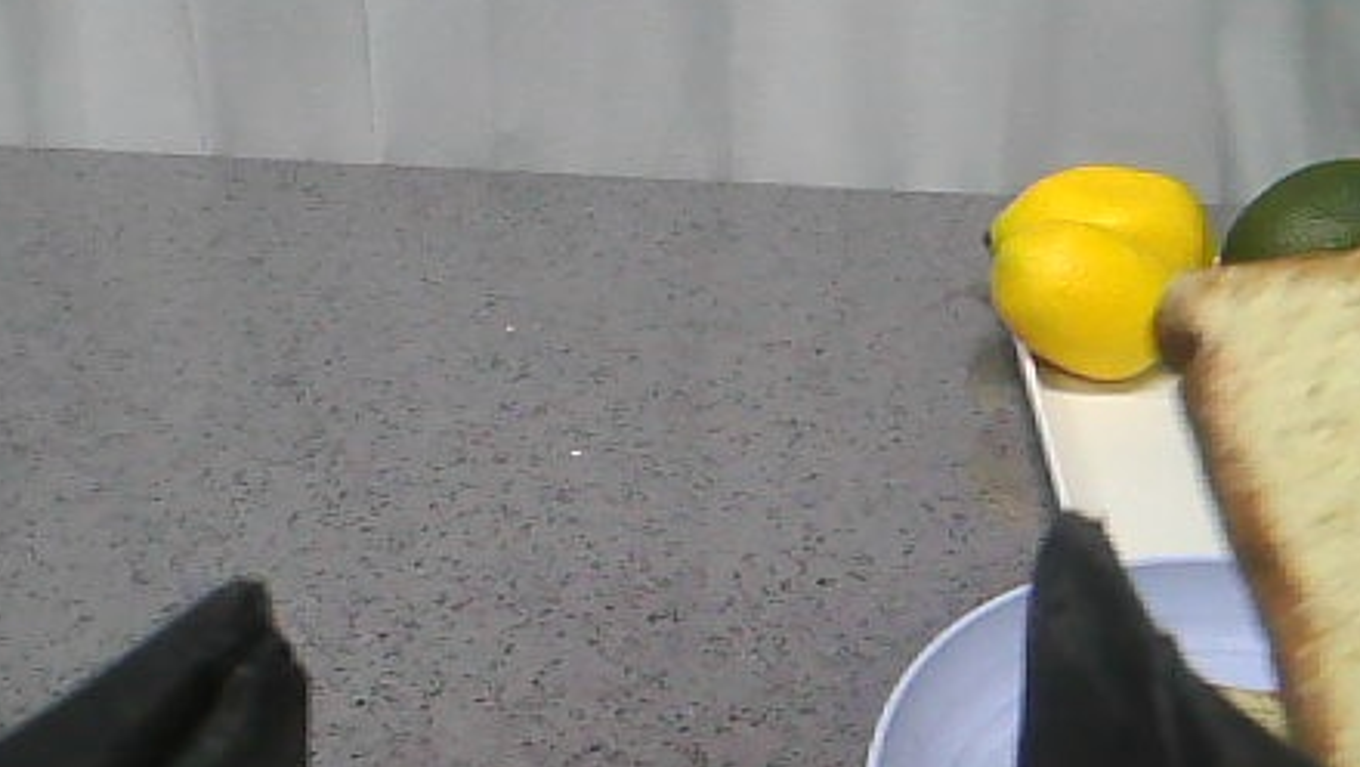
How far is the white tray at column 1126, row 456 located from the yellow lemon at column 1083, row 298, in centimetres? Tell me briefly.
~6.0 cm
